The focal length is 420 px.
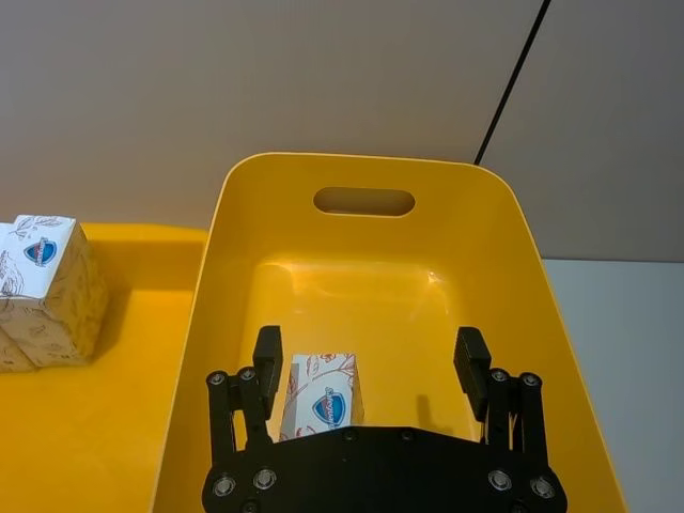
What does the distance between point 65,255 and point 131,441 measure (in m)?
0.133

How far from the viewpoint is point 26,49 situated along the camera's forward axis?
23.6 cm

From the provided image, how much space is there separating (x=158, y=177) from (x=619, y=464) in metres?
0.399

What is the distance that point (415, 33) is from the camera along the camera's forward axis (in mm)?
236

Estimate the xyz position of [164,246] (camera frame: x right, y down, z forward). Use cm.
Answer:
(-13.1, -0.7, 30.5)

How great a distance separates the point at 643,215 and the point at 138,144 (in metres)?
0.411

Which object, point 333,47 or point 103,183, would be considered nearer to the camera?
point 333,47

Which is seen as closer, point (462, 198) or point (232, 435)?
point (232, 435)

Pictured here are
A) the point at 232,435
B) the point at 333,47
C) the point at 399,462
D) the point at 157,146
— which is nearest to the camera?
the point at 399,462

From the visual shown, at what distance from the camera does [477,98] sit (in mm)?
271

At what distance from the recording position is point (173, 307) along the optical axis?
34.4 centimetres

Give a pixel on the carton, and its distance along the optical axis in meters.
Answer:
(322, 397), 0.213 meters

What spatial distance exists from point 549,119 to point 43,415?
15.84 inches

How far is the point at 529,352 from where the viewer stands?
0.265 meters

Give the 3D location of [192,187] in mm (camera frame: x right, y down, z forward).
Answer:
(-118, -54, 327)

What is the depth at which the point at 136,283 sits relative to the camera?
0.341m

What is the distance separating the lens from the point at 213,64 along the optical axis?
0.247 metres

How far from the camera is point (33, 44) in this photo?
23.4cm
